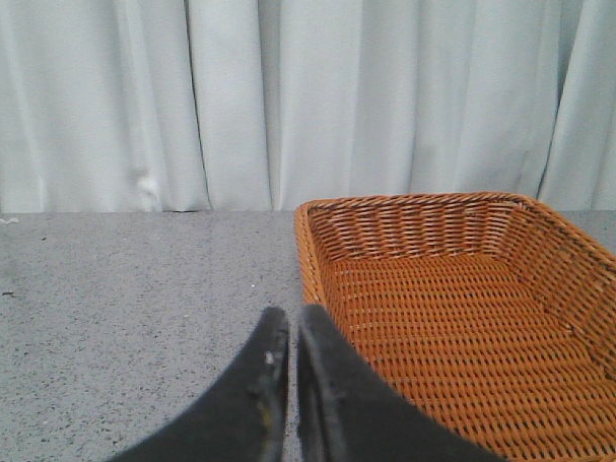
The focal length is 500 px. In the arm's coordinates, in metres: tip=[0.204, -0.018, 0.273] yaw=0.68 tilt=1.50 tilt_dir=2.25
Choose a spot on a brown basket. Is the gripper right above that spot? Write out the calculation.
Brown basket: at (433, 306)
Going straight down, the gripper lands: below the picture
Gap right in the picture: about 0.131 m
Gap up in the picture: about 0.263 m
Picture right, in the arm's axes = (cos(yaw), sin(yaw)) = (cos(0.68), sin(0.68)) = (0.778, 0.629)
Picture up, in the arm's axes = (-sin(yaw), cos(yaw)) = (-0.629, 0.778)
Move = gap right * picture right + gap up * picture up = 0.131 * (0.778, 0.629) + 0.263 * (-0.629, 0.778) = (-0.064, 0.287) m
New position = tip + move = (0.204, -0.018) + (-0.064, 0.287) = (0.140, 0.269) m
Distance to move = sqrt((-0.064)^2 + 0.287^2) = 0.294 m
Lined up (within 0.02 m)? 0.294 >= 0.02, so no
